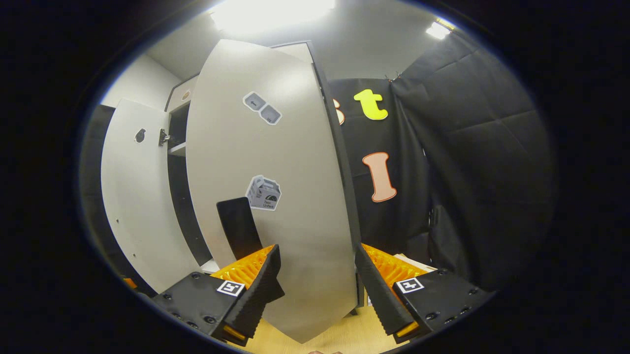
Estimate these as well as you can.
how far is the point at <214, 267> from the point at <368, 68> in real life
around 1651 mm
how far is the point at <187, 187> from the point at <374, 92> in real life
around 1214 mm
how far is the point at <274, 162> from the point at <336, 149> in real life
around 117 mm
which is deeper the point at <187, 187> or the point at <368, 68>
the point at <368, 68>
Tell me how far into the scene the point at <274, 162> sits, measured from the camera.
around 264 mm
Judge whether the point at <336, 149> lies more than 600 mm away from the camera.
no
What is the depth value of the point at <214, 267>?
around 349 mm
